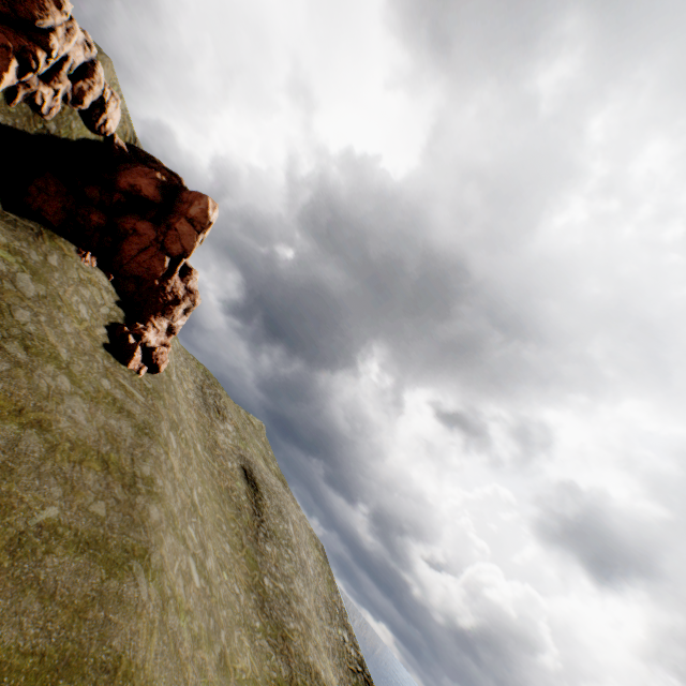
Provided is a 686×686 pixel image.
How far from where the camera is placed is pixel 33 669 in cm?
782

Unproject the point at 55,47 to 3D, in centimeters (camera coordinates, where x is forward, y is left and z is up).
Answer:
(1540, 1292, 1326)

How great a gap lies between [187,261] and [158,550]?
19.7 meters

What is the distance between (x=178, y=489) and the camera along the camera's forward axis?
1767cm

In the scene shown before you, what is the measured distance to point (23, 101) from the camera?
1619 cm

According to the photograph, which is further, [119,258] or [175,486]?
[119,258]

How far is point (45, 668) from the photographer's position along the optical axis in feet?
26.3

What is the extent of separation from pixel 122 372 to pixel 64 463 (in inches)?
258

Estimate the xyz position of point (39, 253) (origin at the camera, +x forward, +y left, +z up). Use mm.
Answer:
(15531, 13760, 4053)

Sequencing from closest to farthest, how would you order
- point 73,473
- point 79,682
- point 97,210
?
point 79,682
point 73,473
point 97,210

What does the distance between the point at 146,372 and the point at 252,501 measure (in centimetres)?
2132

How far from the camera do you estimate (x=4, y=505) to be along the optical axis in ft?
30.4

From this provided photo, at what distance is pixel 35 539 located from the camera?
9.45 meters

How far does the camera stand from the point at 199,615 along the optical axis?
1567cm

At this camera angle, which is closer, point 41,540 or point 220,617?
point 41,540

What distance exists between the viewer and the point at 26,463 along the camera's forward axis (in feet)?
34.1

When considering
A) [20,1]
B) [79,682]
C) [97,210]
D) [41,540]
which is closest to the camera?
[79,682]

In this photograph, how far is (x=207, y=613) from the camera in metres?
16.6

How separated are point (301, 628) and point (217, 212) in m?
31.5

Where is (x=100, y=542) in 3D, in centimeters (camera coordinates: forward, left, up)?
(1102, 780, -642)

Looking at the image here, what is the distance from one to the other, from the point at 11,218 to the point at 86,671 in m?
17.6

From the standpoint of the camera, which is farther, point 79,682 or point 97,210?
point 97,210

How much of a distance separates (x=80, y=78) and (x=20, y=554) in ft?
72.0
